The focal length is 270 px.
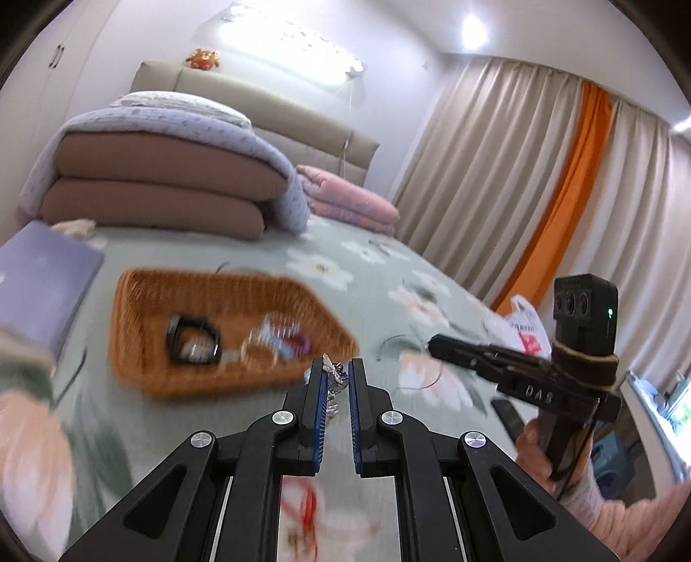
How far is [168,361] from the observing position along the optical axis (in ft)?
0.800

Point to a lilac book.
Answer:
[43,277]

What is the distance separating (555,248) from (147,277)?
1918 mm

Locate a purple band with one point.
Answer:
(302,340)

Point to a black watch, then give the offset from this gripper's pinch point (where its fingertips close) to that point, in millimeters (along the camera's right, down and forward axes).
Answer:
(193, 342), offset (-155, 14, 120)

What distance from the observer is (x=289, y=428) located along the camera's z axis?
7.4cm

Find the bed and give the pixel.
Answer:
(372, 298)

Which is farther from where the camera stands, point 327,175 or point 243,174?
point 327,175

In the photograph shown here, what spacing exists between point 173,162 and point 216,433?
1.793ft

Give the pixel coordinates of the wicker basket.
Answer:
(143,372)

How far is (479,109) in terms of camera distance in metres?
1.595

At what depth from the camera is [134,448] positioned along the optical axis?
15.5 cm

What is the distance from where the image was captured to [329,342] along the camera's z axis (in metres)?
0.362

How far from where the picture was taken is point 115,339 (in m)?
0.173

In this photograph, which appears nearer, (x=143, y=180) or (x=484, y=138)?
(x=143, y=180)

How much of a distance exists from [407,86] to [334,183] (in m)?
1.534

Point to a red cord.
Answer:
(309, 506)

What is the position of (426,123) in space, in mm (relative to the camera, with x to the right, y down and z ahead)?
(843, -1679, 2116)

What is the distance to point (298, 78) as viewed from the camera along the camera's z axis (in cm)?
142.1

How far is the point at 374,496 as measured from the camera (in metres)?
0.220

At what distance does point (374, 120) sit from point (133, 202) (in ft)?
6.879

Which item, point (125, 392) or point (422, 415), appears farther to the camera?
point (422, 415)

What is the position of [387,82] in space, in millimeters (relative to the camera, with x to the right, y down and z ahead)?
(405, -1819, 1718)
